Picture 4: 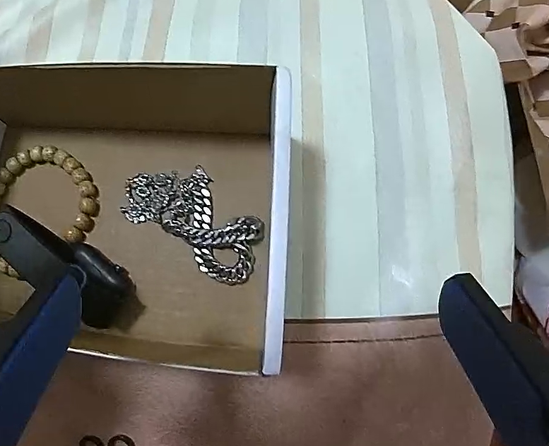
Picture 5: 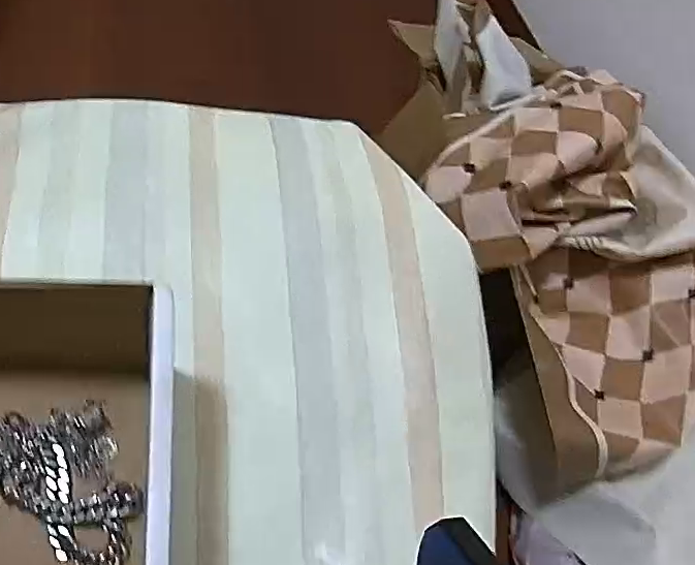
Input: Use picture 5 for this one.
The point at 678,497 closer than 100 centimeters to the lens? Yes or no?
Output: yes
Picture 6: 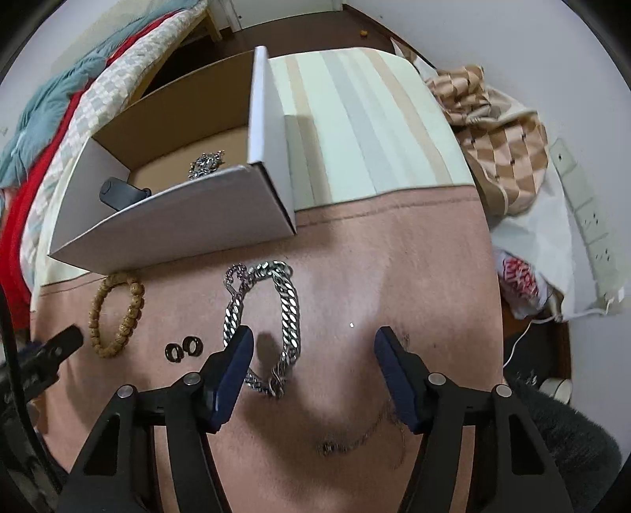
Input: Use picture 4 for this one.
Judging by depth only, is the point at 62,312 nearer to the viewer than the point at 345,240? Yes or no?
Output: yes
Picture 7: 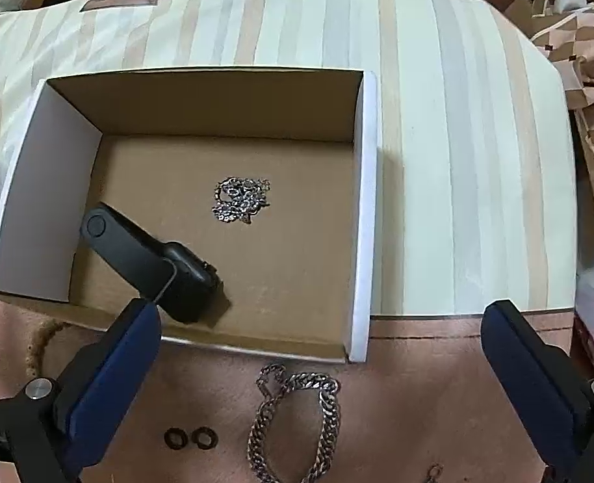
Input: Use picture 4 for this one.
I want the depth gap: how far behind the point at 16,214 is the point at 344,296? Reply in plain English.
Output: The camera's distance to the point at 344,296 is greater than its distance to the point at 16,214 by 4.6 centimeters.
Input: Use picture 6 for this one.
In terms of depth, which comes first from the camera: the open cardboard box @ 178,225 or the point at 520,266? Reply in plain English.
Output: Of the two, the open cardboard box @ 178,225 and the point at 520,266, the one nearest the camera is the open cardboard box @ 178,225.
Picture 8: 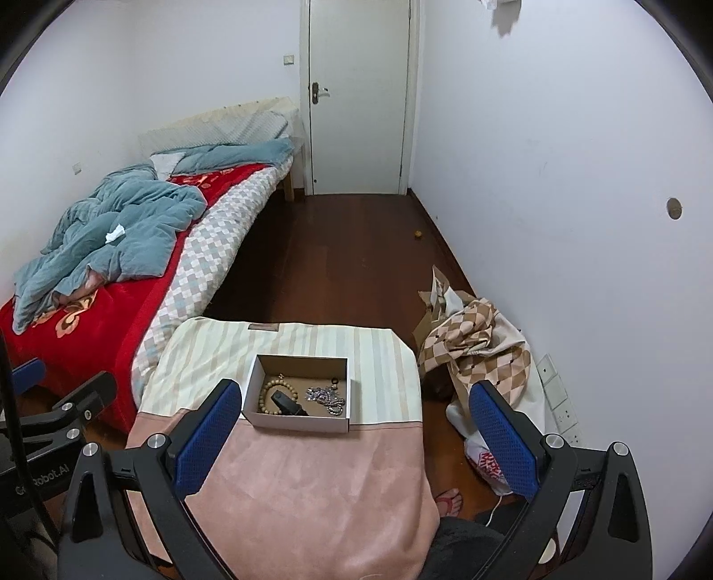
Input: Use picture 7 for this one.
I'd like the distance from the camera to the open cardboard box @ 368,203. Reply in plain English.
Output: Measured from the camera, the open cardboard box @ 368,203 is 14.7 centimeters away.
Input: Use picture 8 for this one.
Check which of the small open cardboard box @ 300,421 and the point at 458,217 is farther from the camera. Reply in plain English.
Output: Of the small open cardboard box @ 300,421 and the point at 458,217, the camera is farther from the point at 458,217.
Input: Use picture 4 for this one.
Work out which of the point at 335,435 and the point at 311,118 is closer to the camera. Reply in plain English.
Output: Of the two, the point at 335,435 and the point at 311,118, the one nearest the camera is the point at 335,435.
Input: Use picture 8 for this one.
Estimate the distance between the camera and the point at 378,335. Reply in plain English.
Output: From where the picture was taken, the point at 378,335 is about 61.5 centimeters away.
